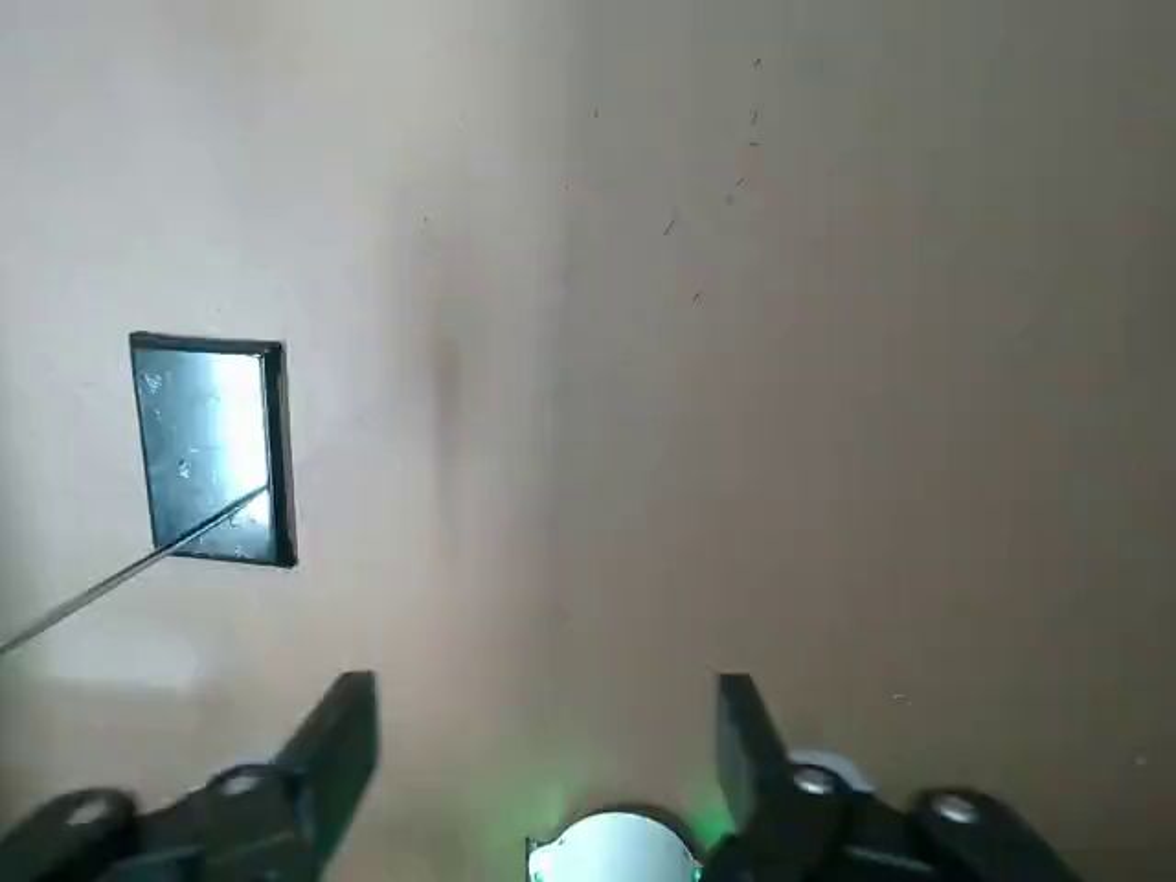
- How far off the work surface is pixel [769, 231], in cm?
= 0
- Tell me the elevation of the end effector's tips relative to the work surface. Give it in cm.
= 45
